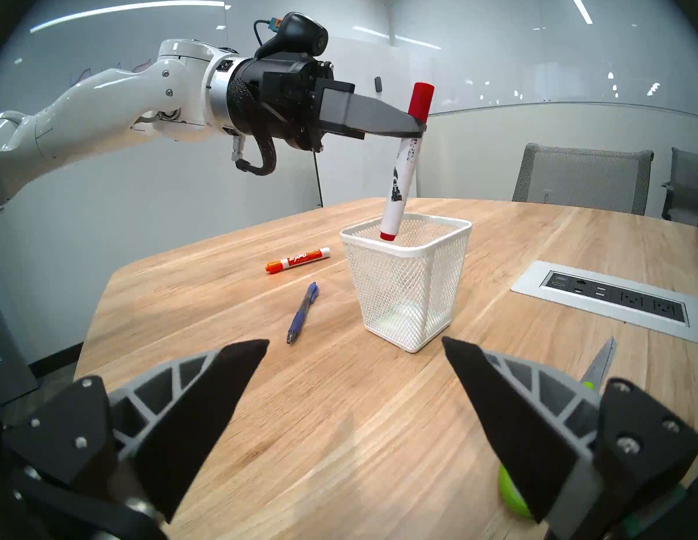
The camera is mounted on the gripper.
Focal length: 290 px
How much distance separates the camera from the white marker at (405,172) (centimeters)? 23.6 centimeters.
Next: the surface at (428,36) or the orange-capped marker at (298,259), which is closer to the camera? The orange-capped marker at (298,259).
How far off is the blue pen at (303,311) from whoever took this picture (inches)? 13.5 inches.
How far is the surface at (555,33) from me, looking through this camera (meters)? 1.597 meters.
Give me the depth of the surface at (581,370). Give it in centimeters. 20.8 centimeters.
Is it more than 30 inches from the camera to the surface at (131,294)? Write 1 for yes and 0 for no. 0
